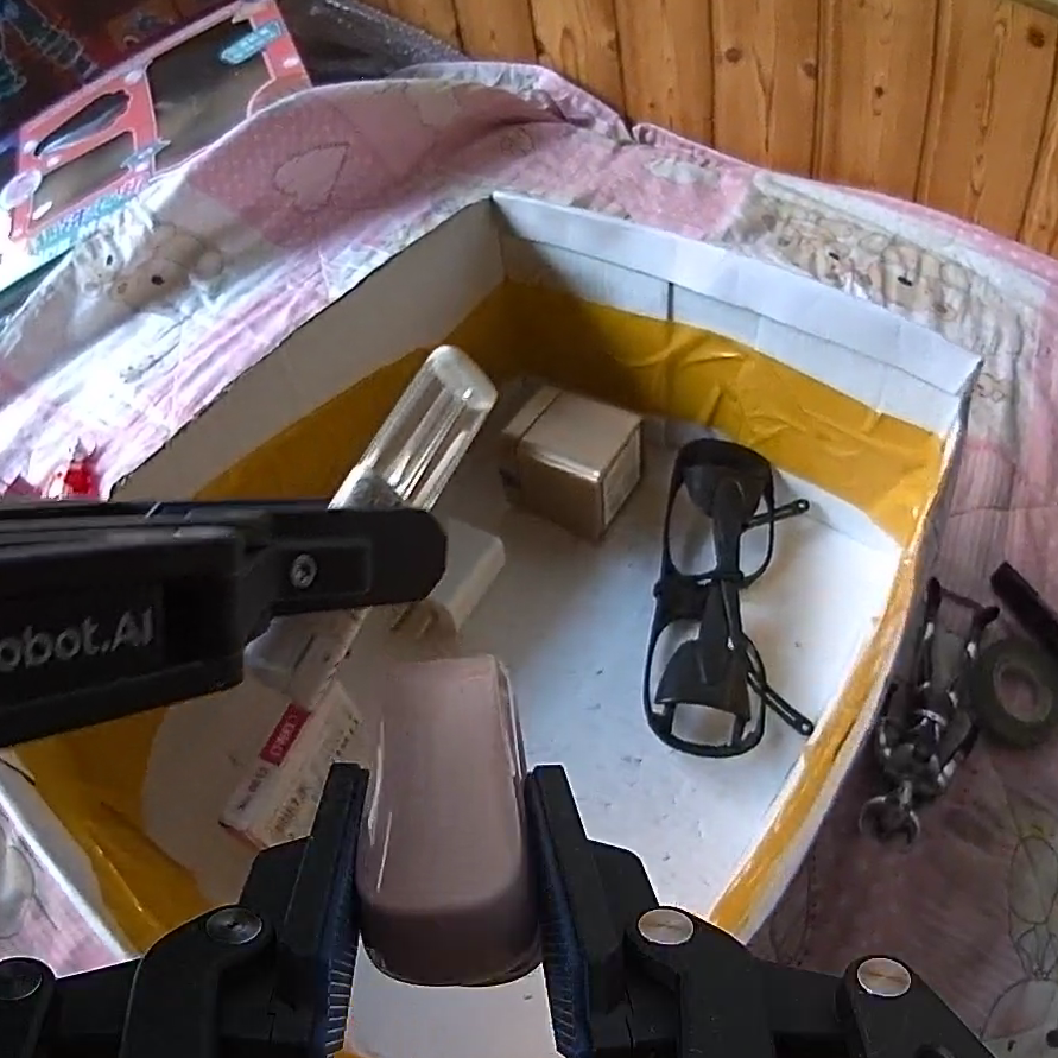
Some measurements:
Not the pixel distance, the real one: how far is the brown carton @ x=580, y=464 from the pale mauve block @ x=442, y=808 in cm? Roughly is fine. Write numbers in words.
Twenty-two centimetres
For this photo, is the red-and-white pack @ x=295, y=760 or the tube @ x=426, y=429 closer to the camera?
The tube
Quick check: width of the pale mauve block @ x=442, y=808 in cm? Roughly is fine. Write numbers in words.
Two centimetres
What distance is the brown carton @ x=580, y=464 from the camera at in cm? Roughly is fine. Write numbers in words.
Thirty centimetres
Which is further off, the pale mauve block @ x=442, y=808 or the tape roll @ x=1018, y=689?
The tape roll
